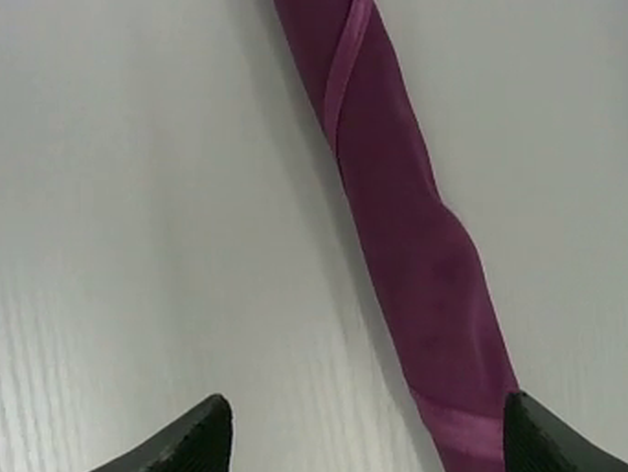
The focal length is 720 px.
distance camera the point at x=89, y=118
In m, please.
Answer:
0.291 metres.
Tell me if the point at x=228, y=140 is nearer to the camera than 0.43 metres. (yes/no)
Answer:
Yes.
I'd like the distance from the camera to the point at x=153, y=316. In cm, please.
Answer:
29.5 centimetres.
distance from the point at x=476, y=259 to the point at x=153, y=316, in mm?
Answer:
137 millimetres.
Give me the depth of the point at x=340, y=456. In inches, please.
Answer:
12.3 inches.
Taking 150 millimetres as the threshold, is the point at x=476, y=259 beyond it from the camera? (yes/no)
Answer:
Yes.
